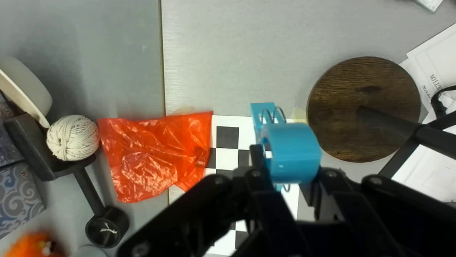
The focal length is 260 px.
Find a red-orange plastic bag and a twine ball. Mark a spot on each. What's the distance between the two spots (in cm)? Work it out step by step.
Red-orange plastic bag: pixel (149, 154), depth ≈ 46.5 cm
Twine ball: pixel (73, 137), depth ≈ 42.6 cm
Offset across the image ≈ 11.6 cm
Depth offset = 46.5 − 42.6 = 3.9 cm
Distance = √(offset across the image² + depth offset²) = √(11.6² + 3.9²) = 12.2 cm
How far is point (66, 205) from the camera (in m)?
0.53
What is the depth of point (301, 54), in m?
0.42
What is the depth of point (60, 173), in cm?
43.6
